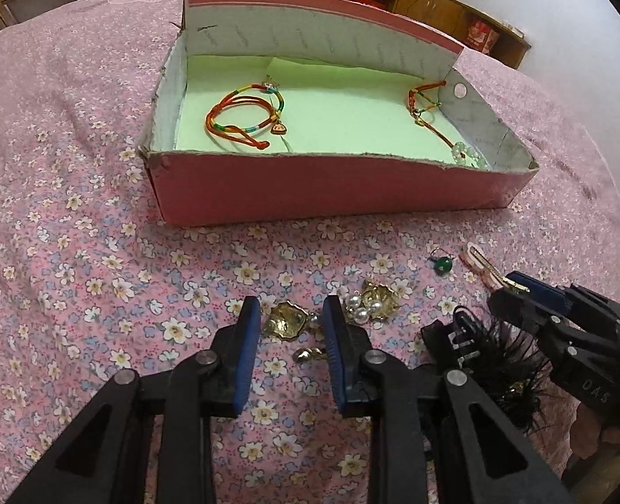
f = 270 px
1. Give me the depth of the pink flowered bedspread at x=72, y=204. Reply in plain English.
The distance from the camera to the pink flowered bedspread at x=72, y=204 comes out to 11.1 centimetres.
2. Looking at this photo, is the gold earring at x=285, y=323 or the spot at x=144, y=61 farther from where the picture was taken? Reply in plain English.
Out of the gold earring at x=285, y=323 and the spot at x=144, y=61, the one further from the camera is the spot at x=144, y=61.
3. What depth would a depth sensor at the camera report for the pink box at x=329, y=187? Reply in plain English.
The pink box at x=329, y=187 appears at a camera distance of 11.6 centimetres.
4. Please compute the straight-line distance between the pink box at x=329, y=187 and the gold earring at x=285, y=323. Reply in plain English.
The gold earring at x=285, y=323 lies at a distance from the pink box at x=329, y=187 of about 6.2 centimetres.
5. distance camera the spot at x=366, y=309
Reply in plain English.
The spot at x=366, y=309 sits 12.7 centimetres from the camera.
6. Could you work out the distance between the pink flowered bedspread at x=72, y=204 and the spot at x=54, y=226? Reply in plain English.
As the crow flies, the pink flowered bedspread at x=72, y=204 to the spot at x=54, y=226 is 1.7 centimetres.
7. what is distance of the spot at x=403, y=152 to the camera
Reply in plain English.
The picture puts the spot at x=403, y=152 at a depth of 19.2 centimetres.
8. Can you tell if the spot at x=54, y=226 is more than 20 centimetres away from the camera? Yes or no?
No.
